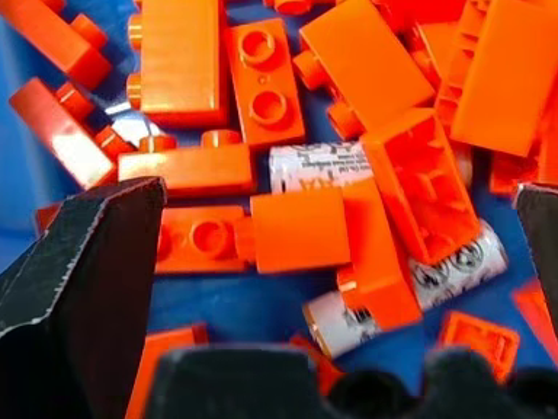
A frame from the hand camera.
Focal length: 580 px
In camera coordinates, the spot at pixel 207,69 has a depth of 12.9 centimetres.
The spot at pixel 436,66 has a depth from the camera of 12.9 centimetres.
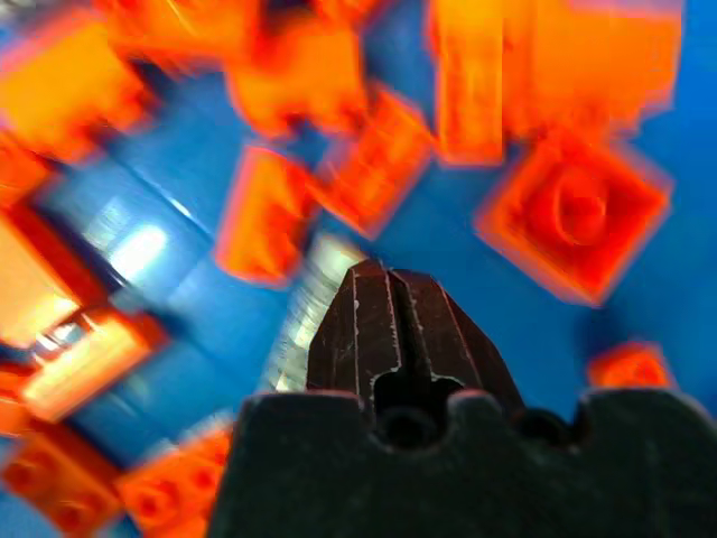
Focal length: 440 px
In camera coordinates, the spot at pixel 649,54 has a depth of 9.4 centimetres.
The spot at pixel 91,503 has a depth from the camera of 11.3 centimetres.
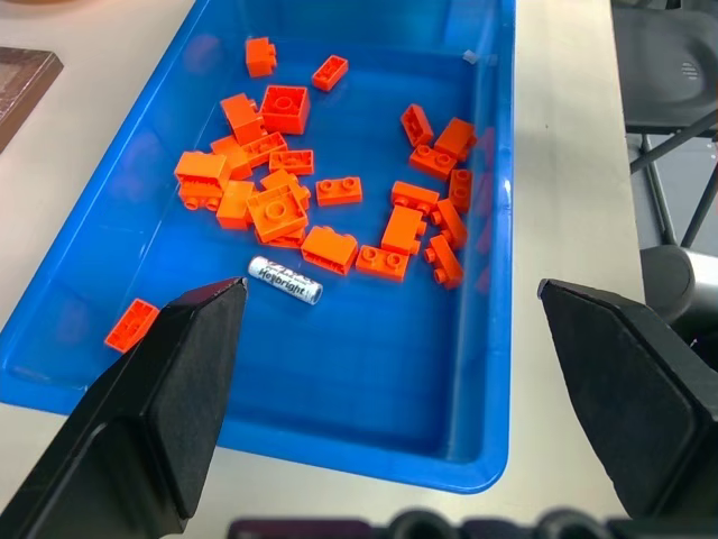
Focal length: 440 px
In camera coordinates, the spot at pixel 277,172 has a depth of 28.7 centimetres.
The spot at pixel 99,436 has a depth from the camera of 5.6 centimetres.
